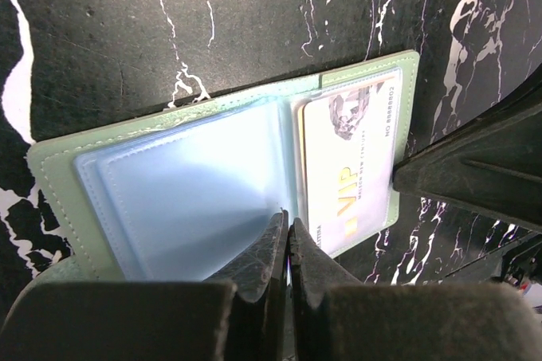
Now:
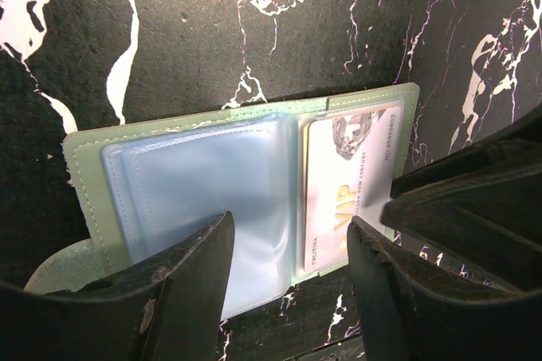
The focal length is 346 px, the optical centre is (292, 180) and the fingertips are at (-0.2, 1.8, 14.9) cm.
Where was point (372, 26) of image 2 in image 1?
out of view
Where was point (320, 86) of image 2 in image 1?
[276, 75]
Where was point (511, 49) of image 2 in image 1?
[494, 8]
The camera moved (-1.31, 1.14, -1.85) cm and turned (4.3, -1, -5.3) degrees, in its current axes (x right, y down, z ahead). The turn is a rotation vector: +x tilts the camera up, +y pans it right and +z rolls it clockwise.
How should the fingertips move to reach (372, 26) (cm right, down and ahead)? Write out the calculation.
Same point in image 1: out of view, so can't triangulate
Estimated depth ≈ 15.5 cm
Right of the camera = (x - centre x) · depth / focal length = (372 - 292) · 15.5 / 346 = 3.6 cm
Down from the camera = (y - centre y) · depth / focal length = (26 - 180) · 15.5 / 346 = -6.9 cm
From the fingertips = (right, down, depth) - fingertips = (3.6, -6.9, 15.5) - (-0.2, 1.8, 14.9) = (3.8, -8.7, 0.6) cm
Would closing now pinch that exact spot? no
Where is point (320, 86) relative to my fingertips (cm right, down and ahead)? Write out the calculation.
Same point in image 1: (276, 75)
Lens distortion: small
Corrected for the turn = (276, 75) rotated by (-4.3, 1, 5.3) degrees = (291, 102)
Parallax in x = 291 - 320 = -29 px
Pixels from centre = 291 - 292 = -1 px
Depth = (focal length · move right - pixels from centre · move ahead) / parallax = (346 · (-1.31) - (-1) · (-1.85)) / (-29) = (-453.26 - 1.85) / (-29) = -455.11 / (-29) = 15.7 cm
Right of the camera = (x - centre x) · depth / focal length = (320 - 292) · 15.7 / 346 = 1.3 cm
Down from the camera = (y - centre y) · depth / focal length = (86 - 180) · 15.7 / 346 = -4.3 cm
From the fingertips = (right, down, depth) - fingertips = (1.3, -4.3, 15.7) - (-0.2, 1.8, 14.9) = (1.5, -6.1, 0.8) cm
Would closing now pinch that exact spot? no
